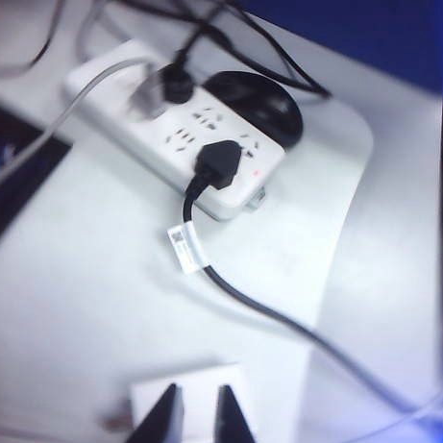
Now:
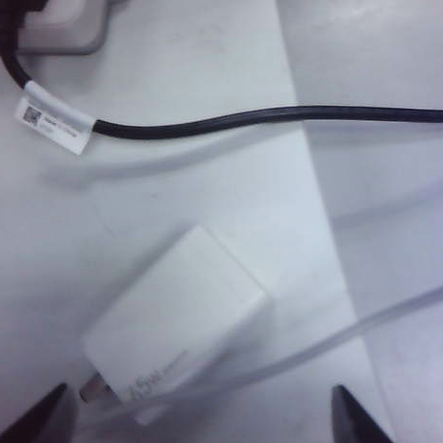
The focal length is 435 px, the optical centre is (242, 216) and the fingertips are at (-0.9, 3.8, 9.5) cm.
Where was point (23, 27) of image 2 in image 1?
[203, 190]
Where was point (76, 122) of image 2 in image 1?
[197, 257]
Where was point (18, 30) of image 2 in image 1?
[202, 191]
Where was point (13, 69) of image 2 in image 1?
[186, 209]
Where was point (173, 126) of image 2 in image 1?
[247, 296]
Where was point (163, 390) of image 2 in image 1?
out of view
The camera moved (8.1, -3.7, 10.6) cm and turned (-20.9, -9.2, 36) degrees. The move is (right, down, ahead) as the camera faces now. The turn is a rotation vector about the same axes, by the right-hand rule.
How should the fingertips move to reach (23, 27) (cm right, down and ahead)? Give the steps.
Same point in image 1: (203, 190)
Lens distortion: small
With the camera's turn undone = (203, 190) rotated by (20.9, 9.2, -36) degrees = (209, 40)
Disparity in x = 209 - 23 = 186 px
Pixels from centre = 209 - 242 = -33 px
Depth = (focal length * move right - pixels from centre * move ahead) / disparity = (435 * 8.1 - (-33) * 10.6) / 186 = (3523.5 - (-349.8)) / 186 = 3873.3 / 186 = 20.8 cm
Right of the camera = (x - centre x) * depth / focal length = (23 - 242) * 20.8 / 435 = -10.5 cm
Down from the camera = (y - centre y) * depth / focal length = (27 - 216) * 20.8 / 435 = -9.0 cm
Offset = (right, down, depth) - fingertips = (-10.5, -9.0, 20.8) - (-0.9, 3.8, 9.5) = (-9.6, -12.8, 11.3) cm
Between the fingers? no
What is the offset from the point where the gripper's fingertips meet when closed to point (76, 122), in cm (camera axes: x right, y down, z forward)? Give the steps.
Same point in image 1: (197, 257)
Lens distortion: small
With the camera's turn undone = (197, 257) rotated by (20.9, 9.2, -36) degrees = (247, 103)
Disparity in x = 247 - 76 = 171 px
Pixels from centre = 247 - 242 = 5 px
Depth = (focal length * move right - pixels from centre * move ahead) / disparity = (435 * 8.1 - 5 * 10.6) / 171 = (3523.5 - 53) / 171 = 3470.5 / 171 = 20.3 cm
Right of the camera = (x - centre x) * depth / focal length = (76 - 242) * 20.3 / 435 = -7.7 cm
Down from the camera = (y - centre y) * depth / focal length = (122 - 216) * 20.3 / 435 = -4.4 cm
Offset = (right, down, depth) - fingertips = (-7.7, -4.4, 20.3) - (-0.9, 3.8, 9.5) = (-6.8, -8.2, 10.8) cm
Between the fingers? no
